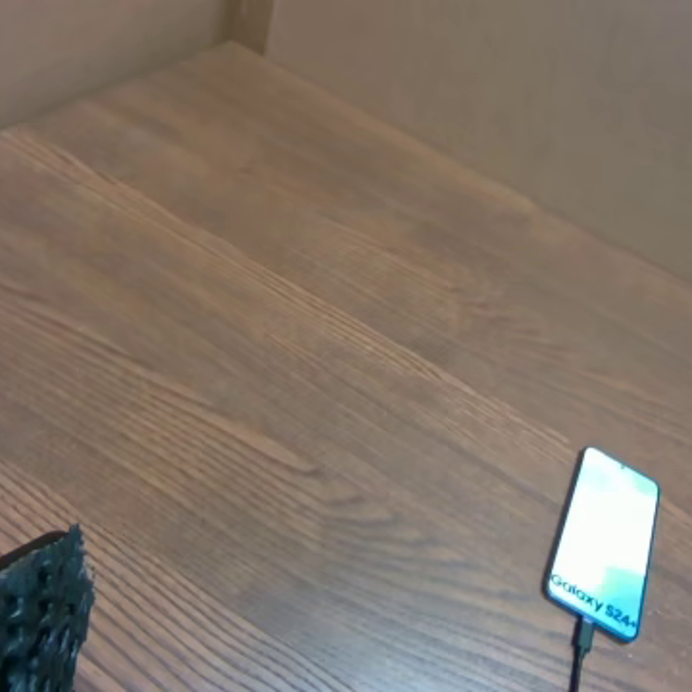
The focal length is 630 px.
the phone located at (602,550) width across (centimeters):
8
